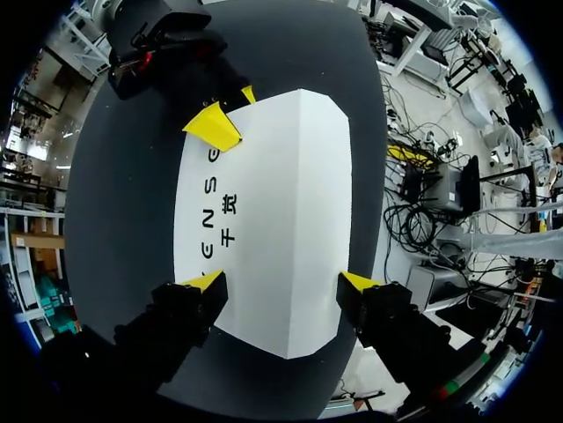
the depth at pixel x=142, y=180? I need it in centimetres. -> 21.4 cm or so.
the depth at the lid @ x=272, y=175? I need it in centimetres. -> 10.9 cm or so.
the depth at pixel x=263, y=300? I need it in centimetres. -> 10.5 cm or so.
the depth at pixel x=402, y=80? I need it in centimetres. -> 103.7 cm or so.
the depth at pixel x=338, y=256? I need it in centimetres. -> 11.3 cm or so.
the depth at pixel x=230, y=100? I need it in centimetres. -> 14.5 cm or so.
